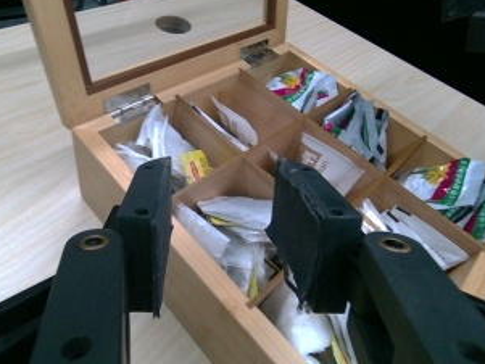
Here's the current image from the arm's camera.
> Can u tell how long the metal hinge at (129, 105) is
It's 0.036 m long.
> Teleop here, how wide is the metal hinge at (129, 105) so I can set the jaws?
Probably around 0.018 m.
